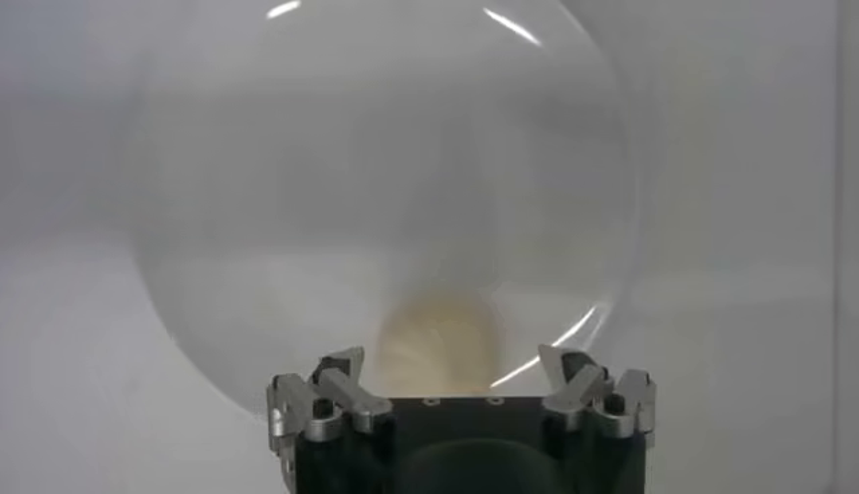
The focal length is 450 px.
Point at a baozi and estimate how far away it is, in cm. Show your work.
Location: (436, 342)
Edge pixels: (377, 342), (499, 342)
Size in pixels = 499 - 377 = 122 px
Actual size ≈ 8.1 cm
Distance = focal length × actual size / size in pixels = 450 × 8.1 / 122 = 29.9 cm
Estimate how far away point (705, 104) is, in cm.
30.8
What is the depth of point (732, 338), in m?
0.323
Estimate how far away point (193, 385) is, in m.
0.280
